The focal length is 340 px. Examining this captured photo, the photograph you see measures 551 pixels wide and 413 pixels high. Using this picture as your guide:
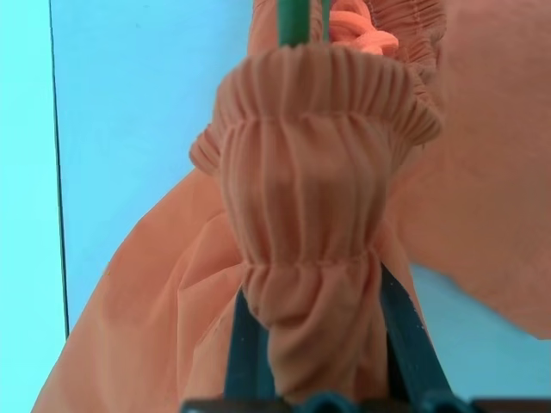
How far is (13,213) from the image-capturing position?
29.5cm

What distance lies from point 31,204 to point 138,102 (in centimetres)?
13.0

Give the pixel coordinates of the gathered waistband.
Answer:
(309, 224)

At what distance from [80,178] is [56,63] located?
11.7 centimetres

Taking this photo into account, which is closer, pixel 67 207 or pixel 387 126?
pixel 387 126

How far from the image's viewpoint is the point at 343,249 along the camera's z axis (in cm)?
6.5

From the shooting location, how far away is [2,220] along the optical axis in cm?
29.7

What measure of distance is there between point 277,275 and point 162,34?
0.29 meters

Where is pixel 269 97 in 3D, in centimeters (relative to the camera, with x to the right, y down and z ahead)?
(-0.1, -2.0, 6.4)

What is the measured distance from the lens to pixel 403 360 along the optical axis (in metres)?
0.06

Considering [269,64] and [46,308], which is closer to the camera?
[269,64]

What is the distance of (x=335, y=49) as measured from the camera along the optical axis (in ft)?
0.21

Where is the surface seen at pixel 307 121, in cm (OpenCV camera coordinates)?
(0.6, -1.6, 6.5)

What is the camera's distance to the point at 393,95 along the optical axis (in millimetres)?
67

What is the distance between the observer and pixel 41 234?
284mm

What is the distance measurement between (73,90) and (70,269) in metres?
0.16

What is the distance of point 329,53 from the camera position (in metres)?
0.06
